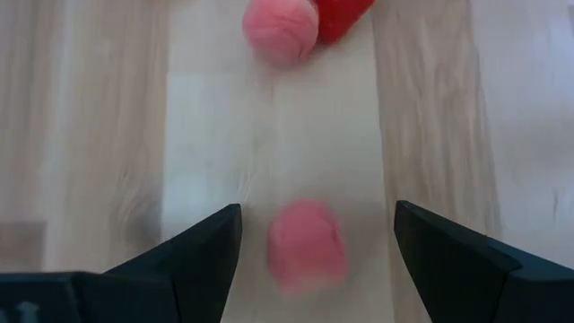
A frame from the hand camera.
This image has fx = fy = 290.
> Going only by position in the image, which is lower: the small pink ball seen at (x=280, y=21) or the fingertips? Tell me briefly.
The fingertips are lower in the image.
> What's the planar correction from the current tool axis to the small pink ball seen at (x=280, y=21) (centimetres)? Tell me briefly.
Go 1.3 cm left and 6.8 cm up.
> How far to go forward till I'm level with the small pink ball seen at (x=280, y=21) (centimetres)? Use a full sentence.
The gripper's remaining advance to be level with the small pink ball seen at (x=280, y=21) is 1.6 cm.
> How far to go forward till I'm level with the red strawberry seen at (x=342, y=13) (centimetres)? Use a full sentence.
The gripper's remaining advance to be level with the red strawberry seen at (x=342, y=13) is 2.6 cm.
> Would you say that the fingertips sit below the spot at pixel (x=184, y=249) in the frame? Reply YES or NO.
NO.
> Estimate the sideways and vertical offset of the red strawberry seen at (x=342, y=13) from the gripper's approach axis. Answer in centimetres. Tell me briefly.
You'd move 1.0 cm right and 7.2 cm up.
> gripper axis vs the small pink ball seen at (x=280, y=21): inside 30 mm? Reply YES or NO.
NO.
